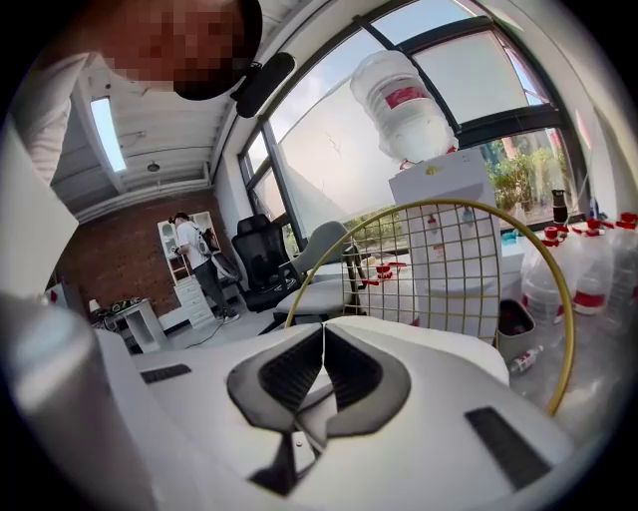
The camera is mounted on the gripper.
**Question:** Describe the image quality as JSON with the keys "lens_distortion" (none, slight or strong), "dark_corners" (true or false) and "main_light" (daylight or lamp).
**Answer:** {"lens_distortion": "strong", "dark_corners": true, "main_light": "daylight"}

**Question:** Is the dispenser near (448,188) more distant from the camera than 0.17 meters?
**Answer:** yes

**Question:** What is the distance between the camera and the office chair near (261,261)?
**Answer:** approx. 1.39 meters

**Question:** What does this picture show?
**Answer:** A fisheye view over a white and black gripper shows a yellow-rimmed racket-like grid in front of a water dispenser, with chairs, large water bottles, big windows and people in a bright room.

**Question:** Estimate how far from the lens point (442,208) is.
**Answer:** approx. 0.33 meters

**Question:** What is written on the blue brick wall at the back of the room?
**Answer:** The brick wall is reddish-brown, with no visible writing.

